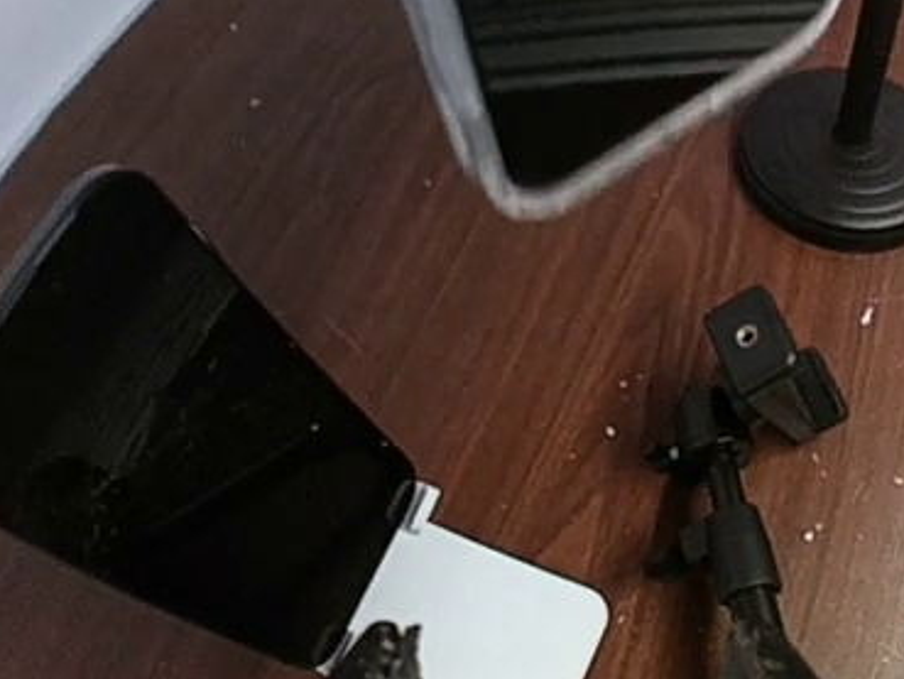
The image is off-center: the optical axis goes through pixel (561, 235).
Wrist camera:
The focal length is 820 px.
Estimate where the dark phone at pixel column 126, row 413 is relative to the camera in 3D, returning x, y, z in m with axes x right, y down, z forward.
(-0.086, 0.035, 0.144)
